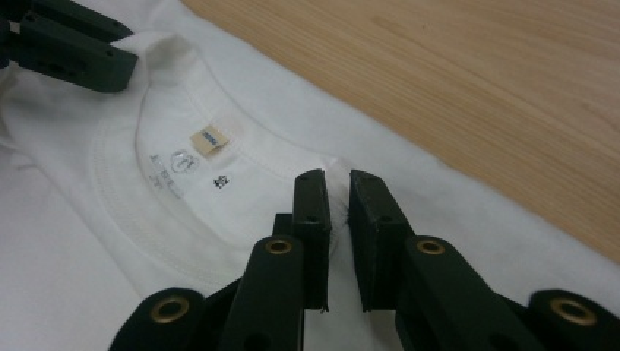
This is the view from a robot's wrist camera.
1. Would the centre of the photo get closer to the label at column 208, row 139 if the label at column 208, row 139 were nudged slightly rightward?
yes
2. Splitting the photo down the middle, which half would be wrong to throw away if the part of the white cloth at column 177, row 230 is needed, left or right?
left
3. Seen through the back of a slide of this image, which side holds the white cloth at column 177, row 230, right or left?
right
